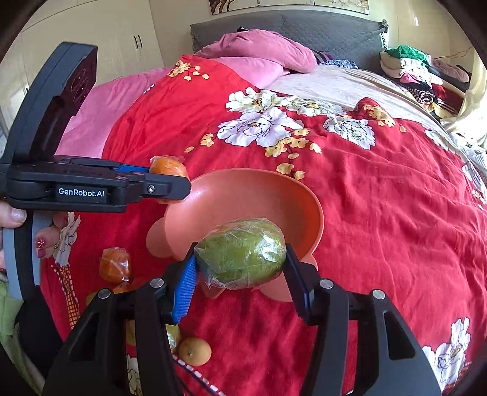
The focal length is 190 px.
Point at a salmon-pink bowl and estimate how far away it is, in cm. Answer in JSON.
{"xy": [225, 196], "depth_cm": 21.4}
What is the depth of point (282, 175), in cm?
20.2
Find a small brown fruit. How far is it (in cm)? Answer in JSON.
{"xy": [195, 351], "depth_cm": 10.4}
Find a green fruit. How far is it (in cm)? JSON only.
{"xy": [240, 253], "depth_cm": 9.5}
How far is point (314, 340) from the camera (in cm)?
10.2
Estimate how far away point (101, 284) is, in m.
0.15
